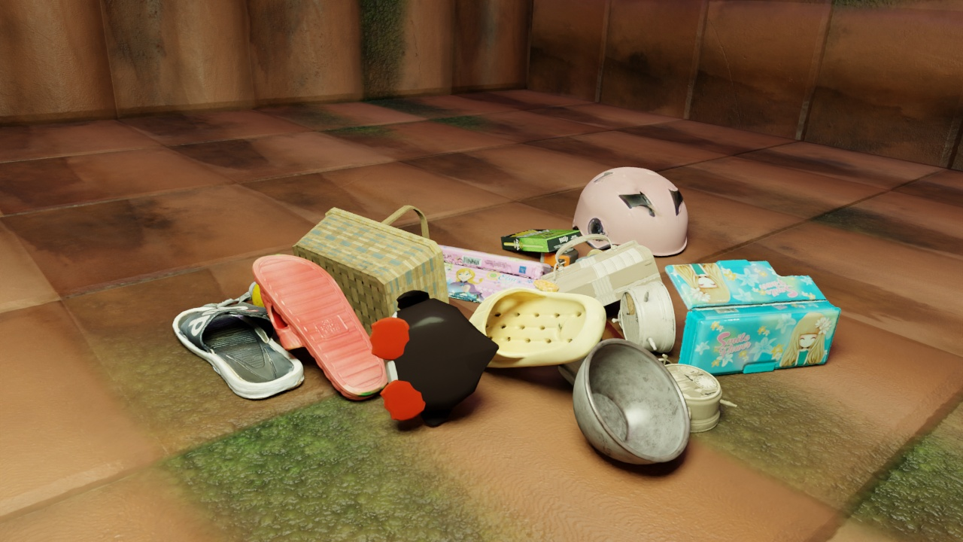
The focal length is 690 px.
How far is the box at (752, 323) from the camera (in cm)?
96.7
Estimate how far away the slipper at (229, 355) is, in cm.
93.5
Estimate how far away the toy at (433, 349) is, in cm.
85.9
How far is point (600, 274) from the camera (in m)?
1.097
